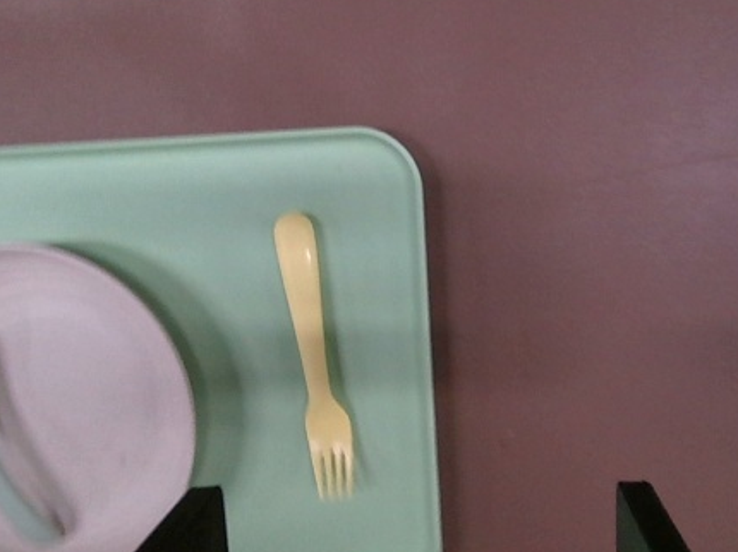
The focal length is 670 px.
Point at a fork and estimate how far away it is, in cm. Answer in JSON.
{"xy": [296, 239], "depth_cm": 36.1}
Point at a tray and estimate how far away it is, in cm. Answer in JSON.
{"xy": [174, 213], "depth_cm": 36.9}
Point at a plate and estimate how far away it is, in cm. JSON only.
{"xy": [93, 419], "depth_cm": 38.4}
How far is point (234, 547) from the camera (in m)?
0.386
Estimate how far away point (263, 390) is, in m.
0.375
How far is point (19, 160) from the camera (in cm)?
37.5
